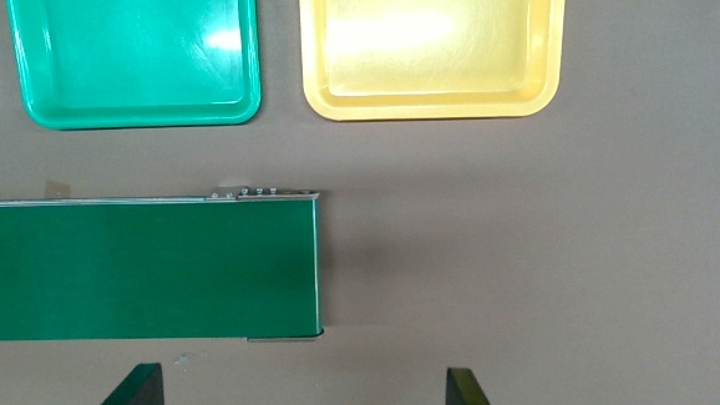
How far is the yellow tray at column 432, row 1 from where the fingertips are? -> 44.9 cm
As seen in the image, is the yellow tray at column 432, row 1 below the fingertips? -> no
